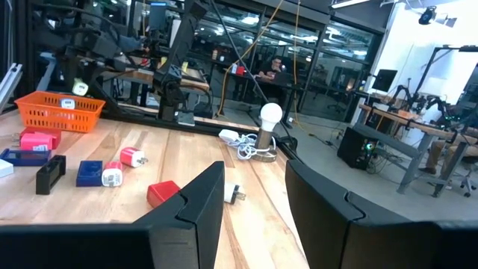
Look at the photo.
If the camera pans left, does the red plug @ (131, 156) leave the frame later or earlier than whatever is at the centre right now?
later
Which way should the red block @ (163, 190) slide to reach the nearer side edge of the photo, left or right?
left
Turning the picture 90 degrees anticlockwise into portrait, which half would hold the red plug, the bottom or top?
bottom
